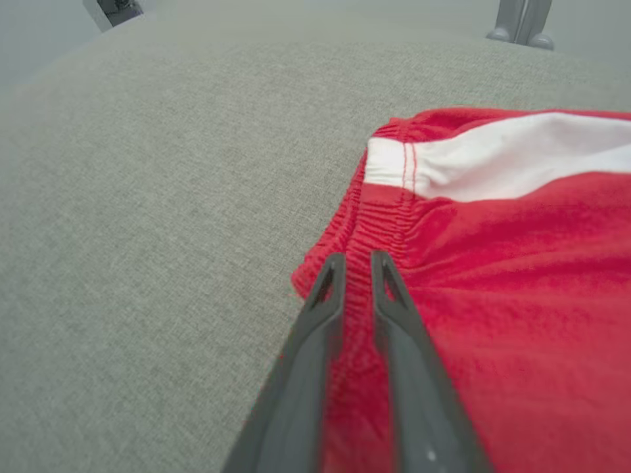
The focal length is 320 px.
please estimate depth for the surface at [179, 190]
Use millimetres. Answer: 197 millimetres
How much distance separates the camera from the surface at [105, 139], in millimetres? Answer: 244 millimetres
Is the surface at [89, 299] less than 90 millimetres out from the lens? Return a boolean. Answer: False
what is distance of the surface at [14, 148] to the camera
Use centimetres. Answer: 27.1 centimetres
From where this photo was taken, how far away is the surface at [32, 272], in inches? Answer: 7.5 inches
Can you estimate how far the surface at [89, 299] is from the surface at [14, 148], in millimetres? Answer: 193 millimetres
